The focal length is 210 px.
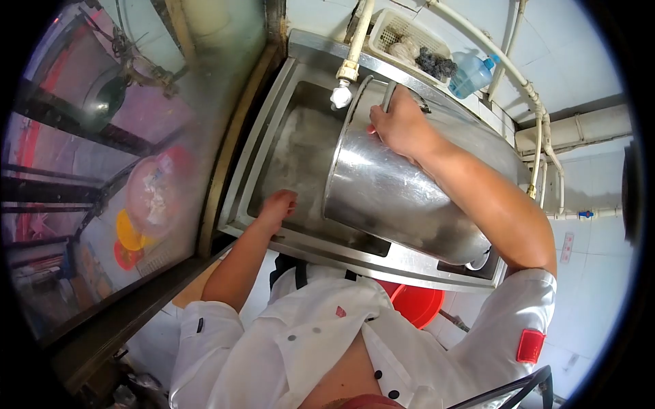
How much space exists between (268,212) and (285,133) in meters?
0.430

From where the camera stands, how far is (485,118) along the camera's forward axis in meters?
0.668

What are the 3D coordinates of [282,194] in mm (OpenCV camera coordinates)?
(-98, -2, 538)

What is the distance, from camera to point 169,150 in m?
0.819

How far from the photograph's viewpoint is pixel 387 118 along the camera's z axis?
0.833 ft

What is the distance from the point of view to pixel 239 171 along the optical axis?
60.8 cm

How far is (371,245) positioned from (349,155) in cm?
54.6

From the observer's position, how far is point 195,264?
47.1cm

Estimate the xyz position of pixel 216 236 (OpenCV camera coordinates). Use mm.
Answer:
(-331, 132, 602)

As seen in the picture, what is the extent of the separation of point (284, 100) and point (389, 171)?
0.477 meters

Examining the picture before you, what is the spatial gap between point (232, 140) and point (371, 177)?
430 millimetres

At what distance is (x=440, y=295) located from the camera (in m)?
1.181

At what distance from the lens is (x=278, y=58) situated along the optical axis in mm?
691

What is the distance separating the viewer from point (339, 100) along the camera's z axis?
362mm

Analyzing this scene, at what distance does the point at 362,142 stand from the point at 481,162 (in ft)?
0.696

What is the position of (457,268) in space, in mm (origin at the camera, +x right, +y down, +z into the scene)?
(643, 348, 787)

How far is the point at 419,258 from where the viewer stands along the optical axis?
719 millimetres
